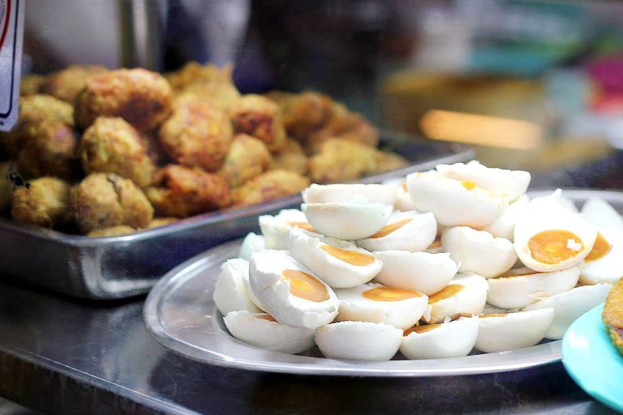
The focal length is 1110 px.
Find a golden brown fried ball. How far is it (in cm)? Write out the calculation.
Position in the image: (349, 162)
Edge pixels: (308, 164), (404, 159)
Apparent span = sqrt((404 - 308)^2 + (164 - 159)^2) = 96 px
Physical span: about 9.3 cm
Distance = focal length * physical span / apparent span = 1110 * 9.3 / 96 = 107.5 cm
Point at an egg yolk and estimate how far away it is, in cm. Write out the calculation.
Position in the image: (389, 294)
Edge pixels: (361, 293), (421, 294)
Apparent span = sqrt((421 - 361)^2 + (294 - 293)^2) = 60 px
Physical span: about 3.8 cm
Distance = focal length * physical span / apparent span = 1110 * 3.8 / 60 = 70.3 cm
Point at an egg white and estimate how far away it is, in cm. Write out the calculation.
Position in the image: (268, 333)
Edge pixels: (223, 320), (313, 345)
Apparent span = sqrt((313 - 223)^2 + (345 - 320)^2) = 93 px
Physical span: about 5.9 cm
Distance = focal length * physical span / apparent span = 1110 * 5.9 / 93 = 70.4 cm
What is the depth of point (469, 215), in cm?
74.2
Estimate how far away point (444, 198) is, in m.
0.74
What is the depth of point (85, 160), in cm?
87.0
